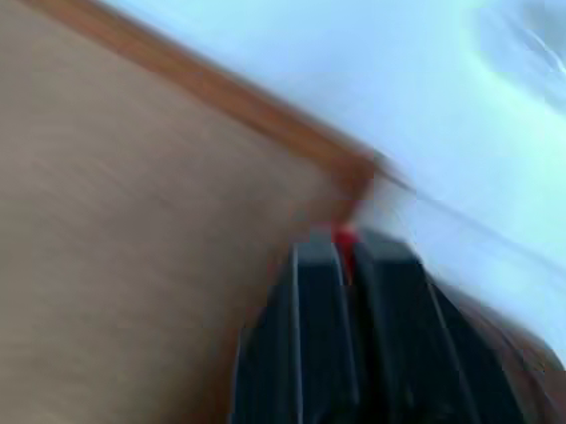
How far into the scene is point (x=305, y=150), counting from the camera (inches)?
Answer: 8.5 in
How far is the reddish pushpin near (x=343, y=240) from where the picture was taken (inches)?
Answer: 3.4 in
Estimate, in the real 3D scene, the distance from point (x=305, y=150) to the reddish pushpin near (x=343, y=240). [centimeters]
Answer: 13.5 cm
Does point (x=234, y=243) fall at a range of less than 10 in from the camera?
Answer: Yep
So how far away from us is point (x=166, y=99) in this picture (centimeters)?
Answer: 22.1 cm
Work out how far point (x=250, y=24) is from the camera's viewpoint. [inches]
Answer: 10.1 in
